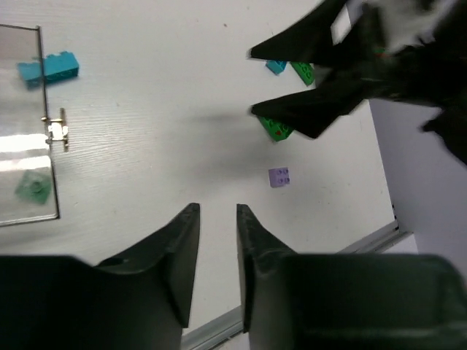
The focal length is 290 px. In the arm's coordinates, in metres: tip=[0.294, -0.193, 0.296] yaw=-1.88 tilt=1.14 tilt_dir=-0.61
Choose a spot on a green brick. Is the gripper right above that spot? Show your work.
Green brick: at (34, 186)
Where the gripper would land: (111, 219)
Gap right in the picture ≈ -0.091 m
Gap up in the picture ≈ 0.038 m
Picture right, in the arm's axes = (cos(yaw), sin(yaw)) = (cos(-1.88), sin(-1.88)) = (-0.304, -0.953)
Picture up, in the arm's axes = (-sin(yaw), cos(yaw)) = (0.953, -0.304)
Move = gap right × picture right + gap up × picture up = -0.091 × (-0.304, -0.953) + 0.038 × (0.953, -0.304) = (0.064, 0.075) m
New position = tip + move = (0.294, -0.193) + (0.064, 0.075) = (0.358, -0.118) m
Distance to move = √(0.064² + 0.075²) = 0.099 m
Lined up (within 0.02 m)? 0.099 ≥ 0.02, so no
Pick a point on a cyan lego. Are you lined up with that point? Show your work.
Cyan lego: at (60, 67)
Where the gripper would land: (111, 219)
Gap right in the picture ≈ -0.078 m
Gap up in the picture ≈ 0.181 m
Picture right, in the arm's axes = (cos(yaw), sin(yaw)) = (cos(-1.88), sin(-1.88)) = (-0.304, -0.953)
Picture up, in the arm's axes = (-sin(yaw), cos(yaw)) = (0.953, -0.304)
Move = gap right × picture right + gap up × picture up = -0.078 × (-0.304, -0.953) + 0.181 × (0.953, -0.304) = (0.196, 0.019) m
New position = tip + move = (0.294, -0.193) + (0.196, 0.019) = (0.490, -0.174) m
Distance to move = √(0.196² + 0.019²) = 0.197 m
Lined up (within 0.02 m)? 0.197 ≥ 0.02, so no
